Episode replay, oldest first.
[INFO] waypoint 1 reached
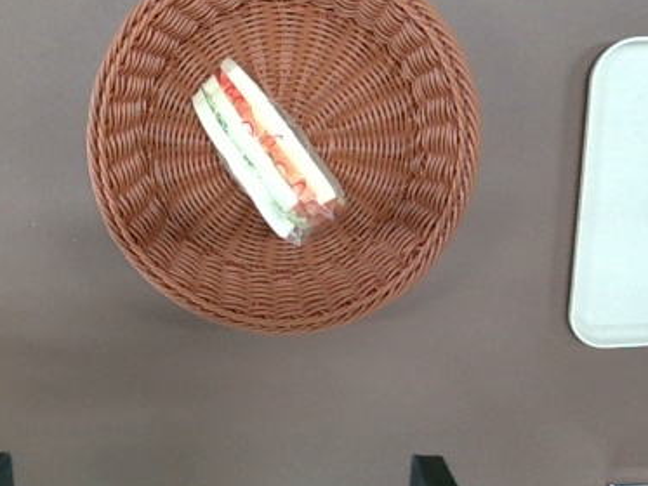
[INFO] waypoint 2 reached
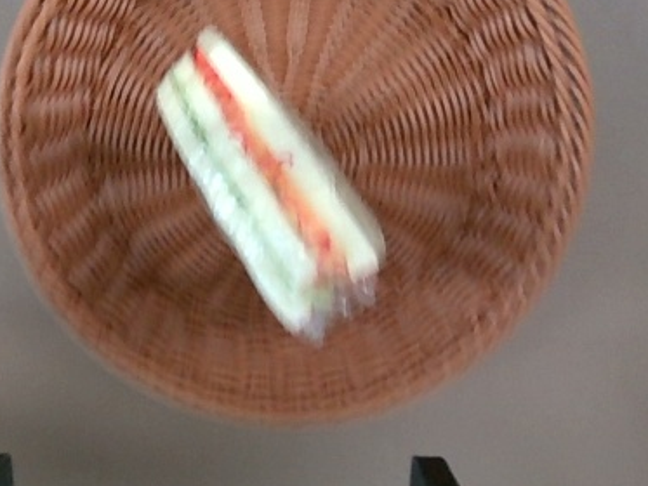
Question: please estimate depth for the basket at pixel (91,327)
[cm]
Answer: approx. 35.4 centimetres

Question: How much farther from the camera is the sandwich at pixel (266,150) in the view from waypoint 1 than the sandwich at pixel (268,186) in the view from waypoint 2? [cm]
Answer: 17.2 centimetres

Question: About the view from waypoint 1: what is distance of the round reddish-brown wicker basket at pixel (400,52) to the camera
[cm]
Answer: approx. 52.7 centimetres

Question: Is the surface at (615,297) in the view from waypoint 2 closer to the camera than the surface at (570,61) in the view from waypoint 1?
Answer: yep

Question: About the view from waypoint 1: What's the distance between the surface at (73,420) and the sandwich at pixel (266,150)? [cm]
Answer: approx. 33.2 centimetres

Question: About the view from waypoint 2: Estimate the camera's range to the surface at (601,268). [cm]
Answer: approx. 42.9 centimetres

